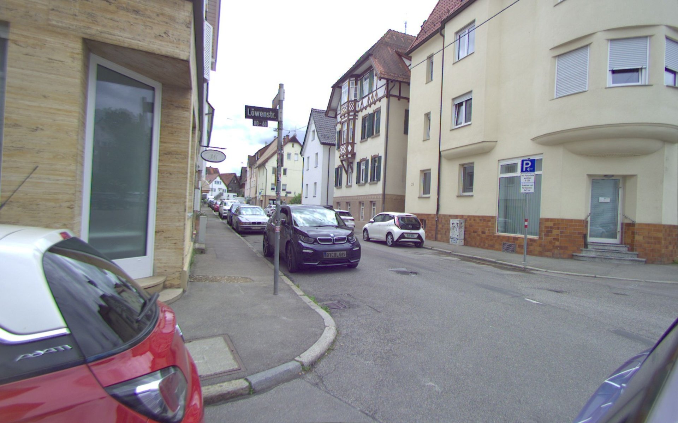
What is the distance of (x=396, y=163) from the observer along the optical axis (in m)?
23.6

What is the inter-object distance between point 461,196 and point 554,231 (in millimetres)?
4805

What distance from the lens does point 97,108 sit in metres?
4.44

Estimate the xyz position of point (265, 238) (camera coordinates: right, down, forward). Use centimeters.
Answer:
(-214, 93, 1084)

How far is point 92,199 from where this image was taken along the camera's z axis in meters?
4.43

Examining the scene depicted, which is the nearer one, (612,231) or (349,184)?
(612,231)

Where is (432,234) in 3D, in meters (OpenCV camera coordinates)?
(5.02, 1.34, 17.95)

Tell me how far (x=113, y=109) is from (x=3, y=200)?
5.40ft

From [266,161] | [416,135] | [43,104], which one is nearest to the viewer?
[43,104]

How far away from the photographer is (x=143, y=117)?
5235 mm

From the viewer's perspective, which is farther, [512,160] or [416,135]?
[416,135]

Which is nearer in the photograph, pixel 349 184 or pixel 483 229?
pixel 483 229

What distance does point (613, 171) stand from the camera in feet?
36.5

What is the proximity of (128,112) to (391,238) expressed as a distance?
38.1 feet

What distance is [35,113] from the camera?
12.6ft

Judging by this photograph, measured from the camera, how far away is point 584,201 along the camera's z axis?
37.3 ft

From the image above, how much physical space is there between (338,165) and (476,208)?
1706 cm

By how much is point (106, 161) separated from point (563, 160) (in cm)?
1279

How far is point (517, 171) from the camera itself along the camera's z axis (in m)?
13.4

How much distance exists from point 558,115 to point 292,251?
9.70 metres

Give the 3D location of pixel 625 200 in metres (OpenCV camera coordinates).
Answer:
(9.45, -0.24, 11.37)

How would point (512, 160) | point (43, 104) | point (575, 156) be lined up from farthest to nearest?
point (512, 160), point (575, 156), point (43, 104)

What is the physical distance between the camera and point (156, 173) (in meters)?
5.38
